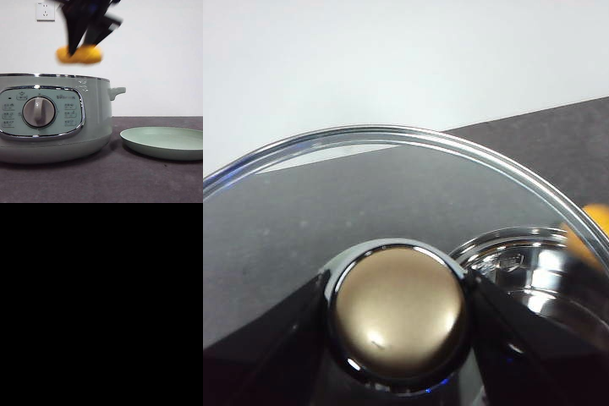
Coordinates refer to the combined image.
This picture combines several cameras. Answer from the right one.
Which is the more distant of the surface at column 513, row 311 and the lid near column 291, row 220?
The lid near column 291, row 220 is deeper.

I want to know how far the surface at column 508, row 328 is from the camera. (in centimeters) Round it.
Roughly 9 cm.

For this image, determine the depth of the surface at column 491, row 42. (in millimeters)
The depth is 767 mm.

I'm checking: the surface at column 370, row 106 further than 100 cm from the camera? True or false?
False

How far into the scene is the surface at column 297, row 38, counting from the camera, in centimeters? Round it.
Maybe 68 cm.

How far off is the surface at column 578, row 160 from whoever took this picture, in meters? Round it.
Roughly 0.73 m.

